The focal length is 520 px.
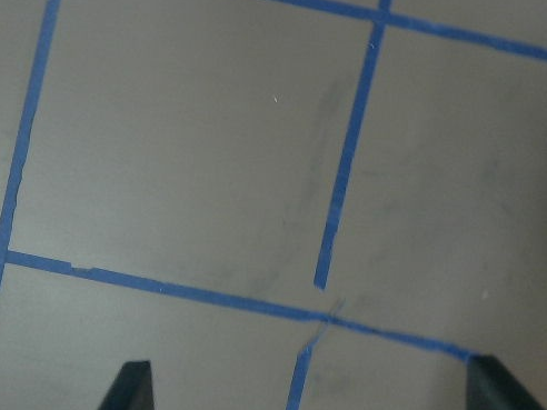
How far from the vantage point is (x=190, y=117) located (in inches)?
15.27

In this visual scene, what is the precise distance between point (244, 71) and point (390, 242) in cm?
17.3

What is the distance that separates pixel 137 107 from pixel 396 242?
0.224m

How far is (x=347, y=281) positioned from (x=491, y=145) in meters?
0.153

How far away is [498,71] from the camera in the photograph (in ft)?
1.289

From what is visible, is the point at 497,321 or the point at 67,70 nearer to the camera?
the point at 67,70

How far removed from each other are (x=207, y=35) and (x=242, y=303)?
0.679 feet

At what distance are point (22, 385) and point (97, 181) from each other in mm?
168

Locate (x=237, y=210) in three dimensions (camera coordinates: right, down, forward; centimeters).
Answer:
(-2.8, 0.4, 39.5)

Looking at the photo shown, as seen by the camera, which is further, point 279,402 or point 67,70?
point 279,402

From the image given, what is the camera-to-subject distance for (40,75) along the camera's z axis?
381mm

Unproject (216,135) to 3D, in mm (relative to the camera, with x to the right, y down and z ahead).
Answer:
(-43, -53, 390)

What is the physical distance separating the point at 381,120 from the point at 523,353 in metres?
0.216

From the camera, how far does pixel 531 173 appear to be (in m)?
0.401

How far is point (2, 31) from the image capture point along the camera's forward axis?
14.85 inches

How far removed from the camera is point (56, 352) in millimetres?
400

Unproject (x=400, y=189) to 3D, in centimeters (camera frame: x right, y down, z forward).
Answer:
(9.8, -1.2, 39.9)

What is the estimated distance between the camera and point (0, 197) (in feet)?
1.273

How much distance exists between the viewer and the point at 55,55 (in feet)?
1.247

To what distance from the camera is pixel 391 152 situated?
396mm
